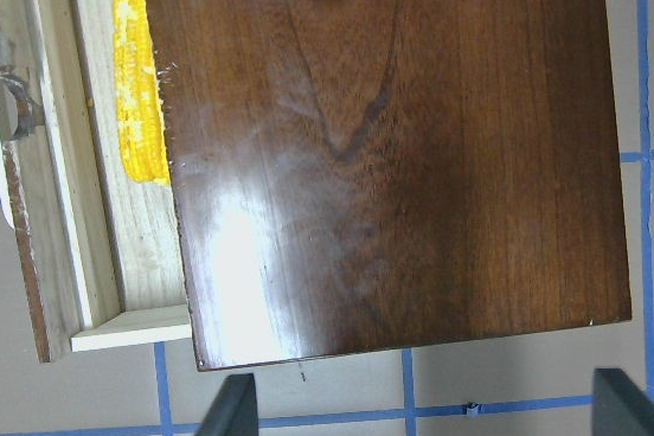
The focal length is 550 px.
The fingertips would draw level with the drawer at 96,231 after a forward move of 23.5 cm.
